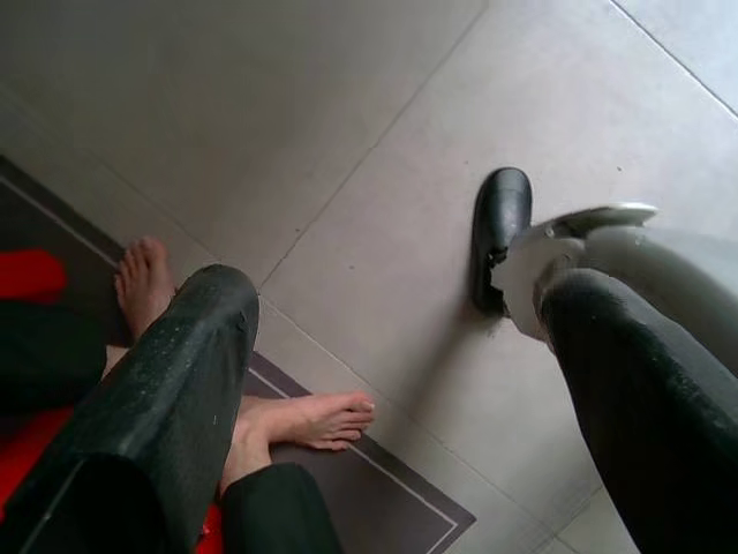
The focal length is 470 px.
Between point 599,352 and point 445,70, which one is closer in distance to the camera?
point 599,352

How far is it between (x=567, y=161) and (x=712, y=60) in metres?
0.233

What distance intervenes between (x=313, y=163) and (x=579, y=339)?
0.625 meters

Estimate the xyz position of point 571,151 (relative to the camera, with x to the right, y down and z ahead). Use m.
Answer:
(0.284, -0.176, 0.667)

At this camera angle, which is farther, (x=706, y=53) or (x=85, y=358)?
(x=706, y=53)

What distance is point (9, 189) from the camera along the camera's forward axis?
0.696 m

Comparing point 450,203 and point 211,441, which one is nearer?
point 211,441

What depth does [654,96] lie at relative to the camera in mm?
652

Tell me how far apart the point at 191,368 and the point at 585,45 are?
0.738 meters

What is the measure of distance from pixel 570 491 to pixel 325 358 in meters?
0.447

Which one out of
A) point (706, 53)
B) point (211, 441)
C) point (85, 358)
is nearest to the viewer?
point (211, 441)

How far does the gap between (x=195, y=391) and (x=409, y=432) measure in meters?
0.702

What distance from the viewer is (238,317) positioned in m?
0.085

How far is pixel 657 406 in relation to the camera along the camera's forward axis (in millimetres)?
64

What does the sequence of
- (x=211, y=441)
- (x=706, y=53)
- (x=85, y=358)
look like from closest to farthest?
(x=211, y=441), (x=85, y=358), (x=706, y=53)

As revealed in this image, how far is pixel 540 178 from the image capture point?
0.670 m

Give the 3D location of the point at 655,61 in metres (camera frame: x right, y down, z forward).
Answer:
(0.393, -0.296, 0.644)

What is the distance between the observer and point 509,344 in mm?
712

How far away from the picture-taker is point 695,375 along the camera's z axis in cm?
6.2

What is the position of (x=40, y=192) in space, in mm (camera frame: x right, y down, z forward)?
(-496, -123, 690)

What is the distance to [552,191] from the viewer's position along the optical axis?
0.676 meters

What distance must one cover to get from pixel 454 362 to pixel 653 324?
655 millimetres

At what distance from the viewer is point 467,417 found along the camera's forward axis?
720 millimetres
